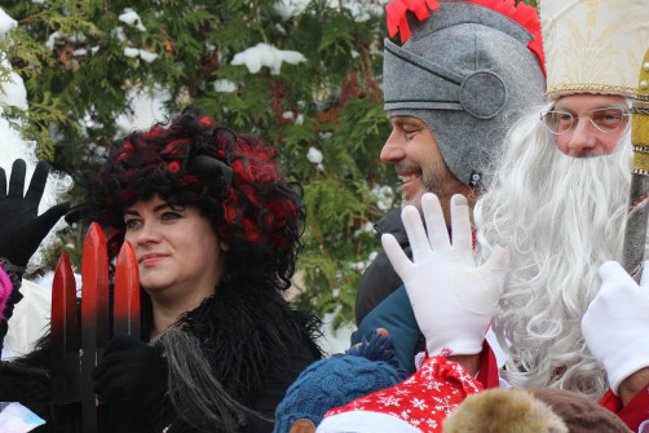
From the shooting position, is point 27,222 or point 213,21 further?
point 213,21

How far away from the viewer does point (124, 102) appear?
1454 centimetres

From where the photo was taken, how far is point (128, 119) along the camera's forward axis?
15486mm

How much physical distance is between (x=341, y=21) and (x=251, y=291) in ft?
20.5

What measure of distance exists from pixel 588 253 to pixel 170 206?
5.77 feet

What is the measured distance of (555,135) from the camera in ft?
24.1

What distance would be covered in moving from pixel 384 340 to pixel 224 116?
7.26 metres

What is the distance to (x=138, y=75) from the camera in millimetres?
14311

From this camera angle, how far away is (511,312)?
276 inches

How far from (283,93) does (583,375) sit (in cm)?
779

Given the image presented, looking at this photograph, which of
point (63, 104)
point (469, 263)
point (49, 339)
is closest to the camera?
point (469, 263)

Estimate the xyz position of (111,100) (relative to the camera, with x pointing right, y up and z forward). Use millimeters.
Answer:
(-1030, 564, 14397)

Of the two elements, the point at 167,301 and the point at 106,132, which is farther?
the point at 106,132

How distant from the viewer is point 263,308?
8382 millimetres

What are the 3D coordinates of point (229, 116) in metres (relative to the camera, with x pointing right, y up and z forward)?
(-0.46, 0.48, 14.32)

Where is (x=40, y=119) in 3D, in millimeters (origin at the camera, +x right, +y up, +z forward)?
(-1261, 432, 13221)

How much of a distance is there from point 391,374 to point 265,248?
1.65 metres

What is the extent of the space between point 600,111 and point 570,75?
12cm

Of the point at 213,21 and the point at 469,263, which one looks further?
the point at 213,21

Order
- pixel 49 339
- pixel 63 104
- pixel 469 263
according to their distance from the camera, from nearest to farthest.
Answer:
pixel 469 263, pixel 49 339, pixel 63 104

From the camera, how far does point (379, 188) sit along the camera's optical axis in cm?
1492

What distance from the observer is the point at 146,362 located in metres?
7.84

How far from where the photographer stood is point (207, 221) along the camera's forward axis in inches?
333
